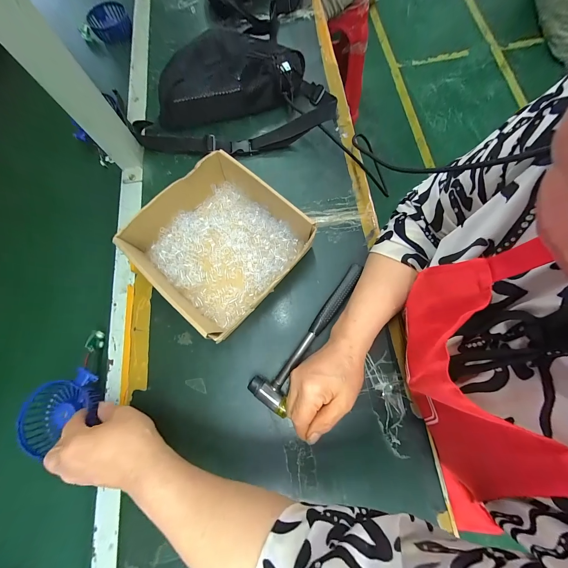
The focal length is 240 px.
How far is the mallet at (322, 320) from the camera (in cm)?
34.5
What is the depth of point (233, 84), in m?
0.376
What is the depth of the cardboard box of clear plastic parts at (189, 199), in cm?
35.7
